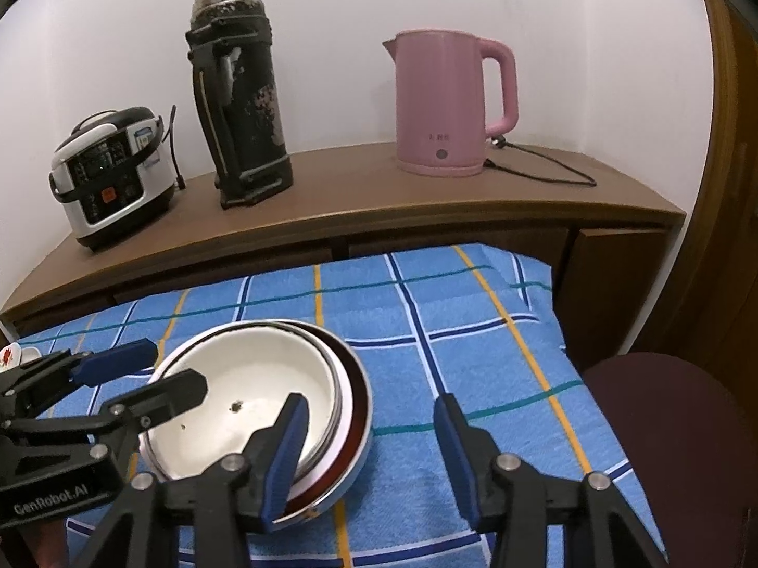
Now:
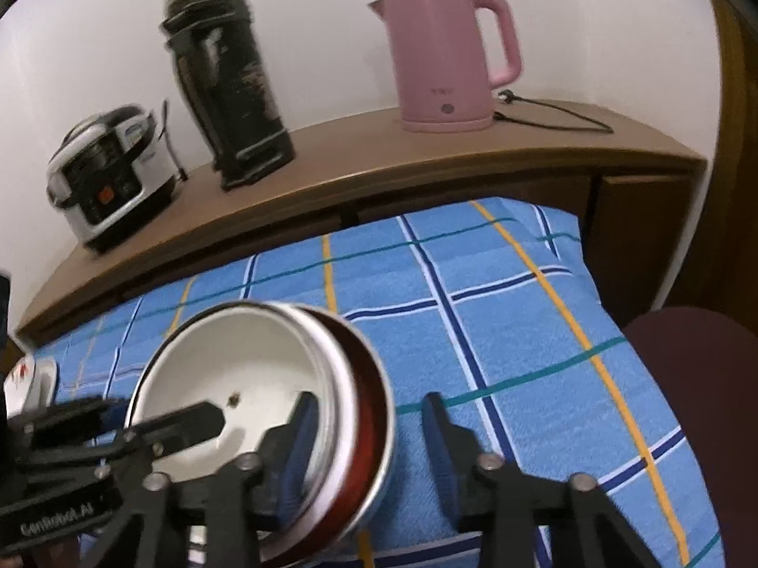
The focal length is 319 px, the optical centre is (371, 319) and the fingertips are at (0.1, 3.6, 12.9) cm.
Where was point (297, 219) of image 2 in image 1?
[291, 246]
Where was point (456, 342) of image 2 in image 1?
[430, 376]
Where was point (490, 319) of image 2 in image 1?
[461, 359]
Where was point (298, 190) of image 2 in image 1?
[296, 220]
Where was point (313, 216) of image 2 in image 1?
[306, 245]
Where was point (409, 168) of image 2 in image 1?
[400, 210]
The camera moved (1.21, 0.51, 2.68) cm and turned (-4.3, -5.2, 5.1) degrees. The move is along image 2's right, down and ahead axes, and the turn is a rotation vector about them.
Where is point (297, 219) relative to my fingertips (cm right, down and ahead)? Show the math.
In image 1: (291, 246)
Lens distortion: small
Corrected for the turn = (291, 246) rotated by (4.3, 5.2, -5.1) degrees = (313, 228)
Disparity in x = 313 - 297 = 16 px
Pixels from centre = 313 - 371 = -58 px
Depth = (focal length · move right - pixels from centre · move ahead) / disparity = (319 · 1.21 - (-58) · 2.68) / 16 = (385.99 - (-155.44)) / 16 = 541.43 / 16 = 33.8 cm
Right of the camera ≈ -8.2 cm
Down from the camera ≈ -11.2 cm
From the fingertips = (right, down, depth) - fingertips = (-8.2, -11.2, 33.8) - (0.1, 3.6, 12.9) = (-8.3, -14.8, 20.9) cm
Between the fingers? no
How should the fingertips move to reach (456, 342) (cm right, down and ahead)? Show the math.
In image 1: (430, 376)
Lens distortion: small
Corrected for the turn = (430, 376) rotated by (4.3, 5.2, -5.1) degrees = (464, 346)
Disparity in x = 464 - 456 = 8 px, too small to triangulate
Estimated depth ≈ 19.7 cm
Right of the camera ≈ 5.4 cm
Down from the camera ≈ 1.5 cm
From the fingertips = (right, down, depth) - fingertips = (5.4, 1.5, 19.7) - (0.1, 3.6, 12.9) = (5.3, -2.1, 6.8) cm
Between the fingers? no
